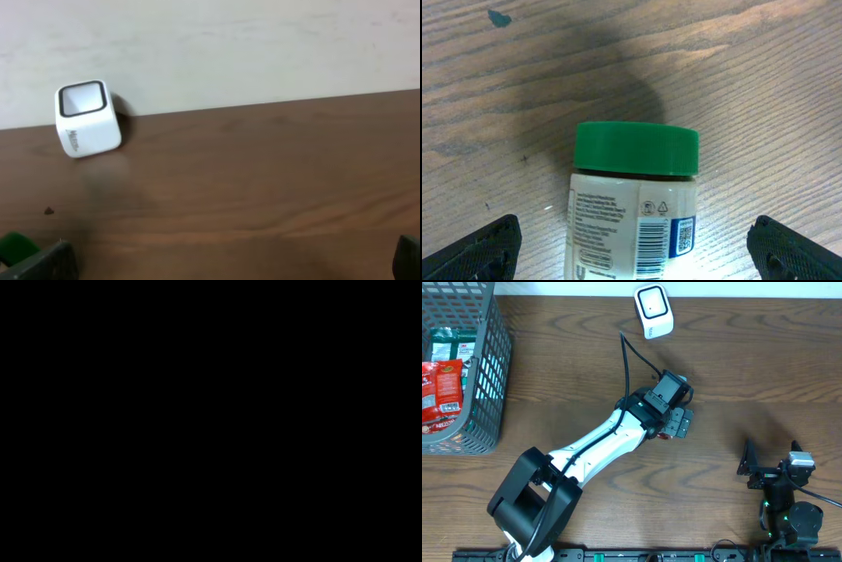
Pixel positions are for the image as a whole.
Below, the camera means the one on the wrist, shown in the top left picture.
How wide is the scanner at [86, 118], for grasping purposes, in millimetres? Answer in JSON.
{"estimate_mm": 85}
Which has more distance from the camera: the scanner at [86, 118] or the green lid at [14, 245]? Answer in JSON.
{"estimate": "scanner"}
